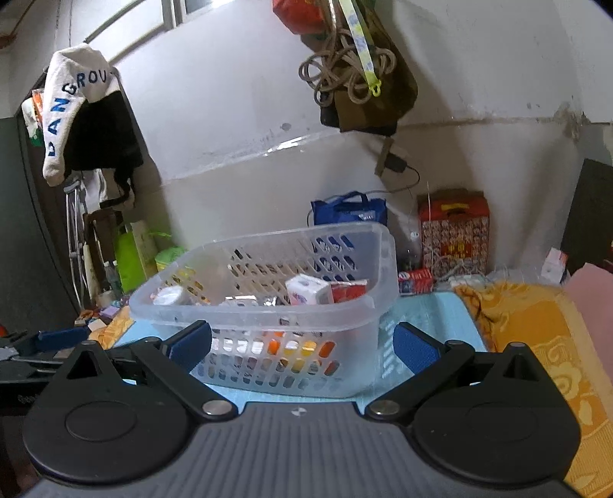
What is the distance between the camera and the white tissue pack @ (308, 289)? 31.7 cm
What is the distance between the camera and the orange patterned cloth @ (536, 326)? 48.6 cm
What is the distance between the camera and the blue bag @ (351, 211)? 91.9 cm
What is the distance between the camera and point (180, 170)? 109.5 cm
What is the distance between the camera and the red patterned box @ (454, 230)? 89.5 cm
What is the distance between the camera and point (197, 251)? 40.6 cm
